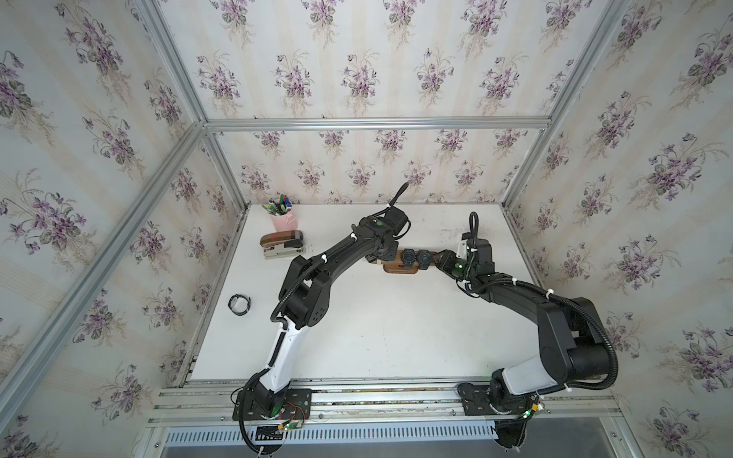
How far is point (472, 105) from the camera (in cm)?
95.0
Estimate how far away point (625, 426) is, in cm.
72.0
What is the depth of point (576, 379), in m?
0.441
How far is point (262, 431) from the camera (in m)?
0.714
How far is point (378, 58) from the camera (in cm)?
84.5
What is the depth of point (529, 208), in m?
1.131
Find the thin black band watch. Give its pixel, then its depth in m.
(232, 300), 0.899 m
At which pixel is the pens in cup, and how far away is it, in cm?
(281, 207), 103.4 cm
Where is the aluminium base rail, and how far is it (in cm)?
(424, 399), 75.5 cm
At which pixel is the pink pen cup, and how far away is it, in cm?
(286, 222), 104.9 cm
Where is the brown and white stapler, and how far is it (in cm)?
(284, 244), 102.2 cm
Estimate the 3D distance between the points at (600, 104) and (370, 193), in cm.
79.7
